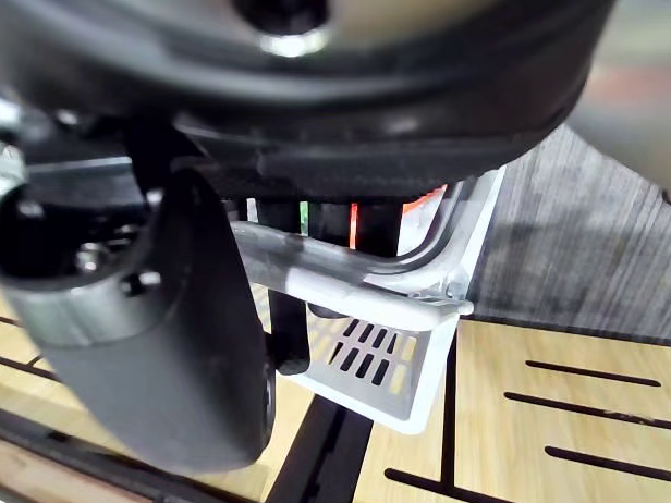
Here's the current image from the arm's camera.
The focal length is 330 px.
From the camera, how far is pixel x=276, y=236?
1: 102 millimeters 2: 56 millimeters 3: 31 millimeters
1: 102 millimeters
So which is further, pixel x=254, y=358 or pixel x=496, y=446?
1: pixel x=254, y=358 2: pixel x=496, y=446
2: pixel x=496, y=446
camera to pixel x=287, y=456 distance pls
1: 195 millimeters 2: 91 millimeters 3: 419 millimeters 4: 898 millimeters
3: 419 millimeters
Judging from the image, how far is pixel x=496, y=446 from pixel x=276, y=236?
1: 69 millimeters 2: 130 millimeters 3: 472 millimeters 4: 248 millimeters
3: 472 millimeters
